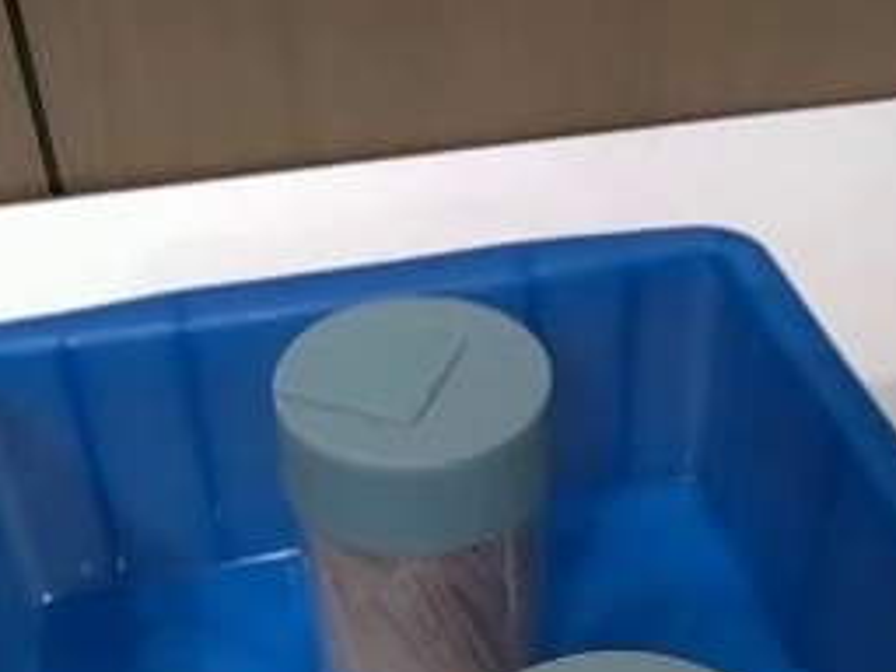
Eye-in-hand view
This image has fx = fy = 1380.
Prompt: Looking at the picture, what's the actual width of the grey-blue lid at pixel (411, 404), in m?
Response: 0.04 meters wide.

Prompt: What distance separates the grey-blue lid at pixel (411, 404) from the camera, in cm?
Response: The depth is 23 centimeters.

